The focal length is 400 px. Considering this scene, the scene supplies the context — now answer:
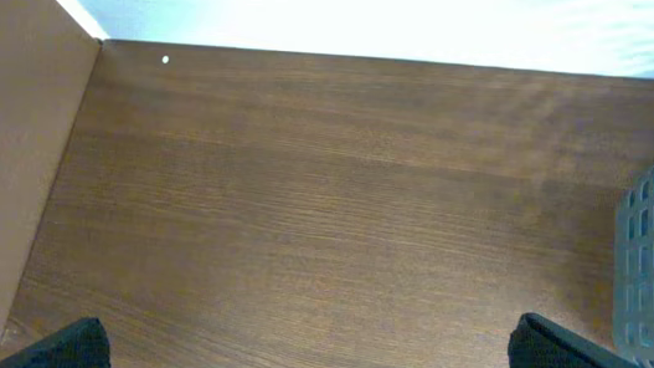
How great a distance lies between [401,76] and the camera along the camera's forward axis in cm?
54.4

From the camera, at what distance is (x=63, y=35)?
535 mm

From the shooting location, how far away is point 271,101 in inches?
21.55

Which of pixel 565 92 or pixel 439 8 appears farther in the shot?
pixel 565 92

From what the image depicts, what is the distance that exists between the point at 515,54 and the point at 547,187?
0.169 m

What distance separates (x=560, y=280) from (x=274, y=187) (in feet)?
1.134

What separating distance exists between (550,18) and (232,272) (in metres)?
0.457

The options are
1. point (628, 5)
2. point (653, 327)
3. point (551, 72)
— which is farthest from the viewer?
point (551, 72)

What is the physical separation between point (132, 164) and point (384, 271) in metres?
0.357

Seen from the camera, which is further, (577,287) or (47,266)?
(47,266)

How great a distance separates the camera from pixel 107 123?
0.556m

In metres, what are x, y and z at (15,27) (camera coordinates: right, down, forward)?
(-0.365, -0.183, 0.463)

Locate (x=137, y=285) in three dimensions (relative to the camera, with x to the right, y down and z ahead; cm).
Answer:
(-23.2, 12.3, 48.0)

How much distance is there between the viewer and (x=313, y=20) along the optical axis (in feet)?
1.653

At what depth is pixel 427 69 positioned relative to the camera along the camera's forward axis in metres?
0.545

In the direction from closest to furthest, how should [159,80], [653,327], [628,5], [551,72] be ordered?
[653,327] → [628,5] → [551,72] → [159,80]

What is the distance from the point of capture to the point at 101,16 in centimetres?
56.0

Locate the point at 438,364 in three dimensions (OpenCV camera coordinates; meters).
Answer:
(0.120, 0.194, 0.429)

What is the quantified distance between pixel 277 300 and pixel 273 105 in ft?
0.836

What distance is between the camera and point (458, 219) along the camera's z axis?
18.80 inches

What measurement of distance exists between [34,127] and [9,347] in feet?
0.892

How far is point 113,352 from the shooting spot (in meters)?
0.457

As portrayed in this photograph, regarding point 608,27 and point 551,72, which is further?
point 551,72
